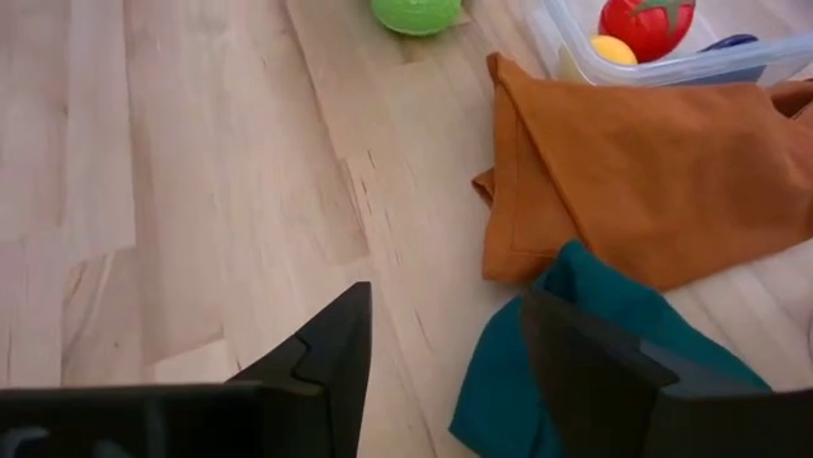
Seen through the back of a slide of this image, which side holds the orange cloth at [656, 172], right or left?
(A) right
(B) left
B
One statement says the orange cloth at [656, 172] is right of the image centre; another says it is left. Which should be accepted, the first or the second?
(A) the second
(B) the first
B
